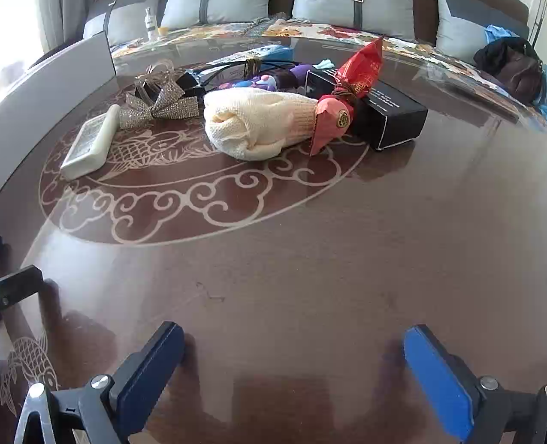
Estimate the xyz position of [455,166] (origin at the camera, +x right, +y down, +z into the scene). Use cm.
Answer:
(15.8, -5.3, 18.8)

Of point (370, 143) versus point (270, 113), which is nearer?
point (270, 113)

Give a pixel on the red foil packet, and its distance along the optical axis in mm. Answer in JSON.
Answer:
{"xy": [350, 92], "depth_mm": 168}

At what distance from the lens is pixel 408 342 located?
9.6 centimetres

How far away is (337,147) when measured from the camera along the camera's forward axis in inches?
7.67

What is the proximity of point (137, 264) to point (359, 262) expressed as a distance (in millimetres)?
123

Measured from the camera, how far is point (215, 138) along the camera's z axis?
0.506 ft

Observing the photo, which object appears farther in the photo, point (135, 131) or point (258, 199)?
point (135, 131)

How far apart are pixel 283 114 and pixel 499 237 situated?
177mm

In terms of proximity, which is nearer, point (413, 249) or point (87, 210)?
point (413, 249)

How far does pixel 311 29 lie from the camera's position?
2.645 ft

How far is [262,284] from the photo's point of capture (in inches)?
5.01

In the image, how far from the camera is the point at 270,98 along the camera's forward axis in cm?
15.8

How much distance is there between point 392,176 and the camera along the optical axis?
17.6 cm

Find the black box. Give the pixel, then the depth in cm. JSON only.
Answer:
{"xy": [389, 116], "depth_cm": 16.7}

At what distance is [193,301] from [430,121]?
0.919ft

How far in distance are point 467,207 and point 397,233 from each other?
75mm

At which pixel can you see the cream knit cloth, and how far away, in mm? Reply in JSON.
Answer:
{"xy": [256, 127], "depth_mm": 147}

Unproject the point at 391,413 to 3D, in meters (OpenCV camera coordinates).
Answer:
(0.051, 0.084, 0.085)

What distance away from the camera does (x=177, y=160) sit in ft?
0.62
